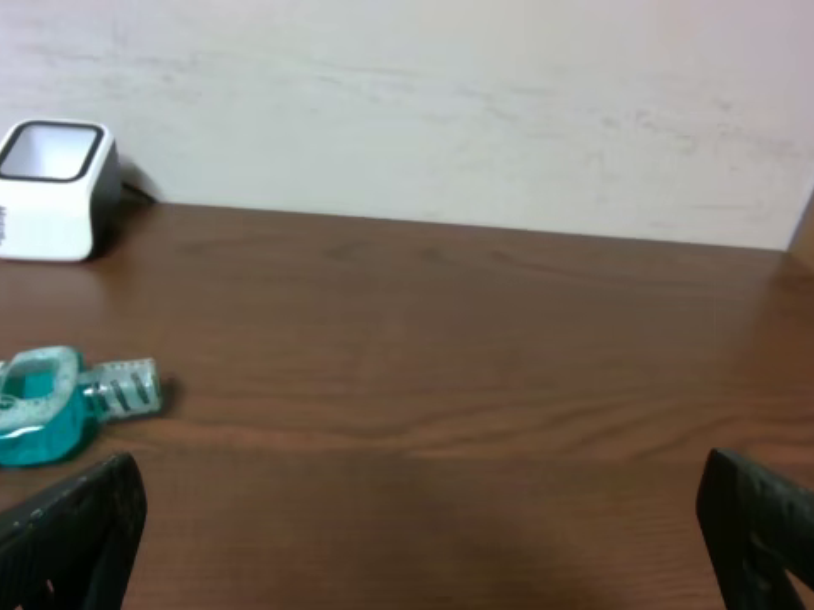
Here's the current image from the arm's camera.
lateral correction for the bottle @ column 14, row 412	left
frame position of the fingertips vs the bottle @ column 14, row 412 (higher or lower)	lower
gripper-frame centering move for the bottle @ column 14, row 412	194 mm to the left / 86 mm down
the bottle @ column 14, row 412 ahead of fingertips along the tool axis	144 mm
